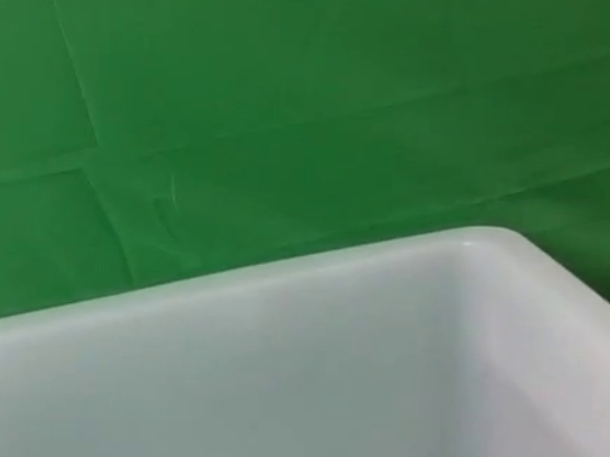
I need the actual distance from the spot at (516, 360) to the spot at (233, 34), not the on-screen one.
Answer: 7.9 inches
The spot at (50, 235) closer than 10 inches to the lens?
Answer: No
Distance from the spot at (50, 235) to the spot at (47, 118)?
Answer: 2.3 inches
What's the range from the camera to the spot at (245, 0)?
Answer: 24.0 inches
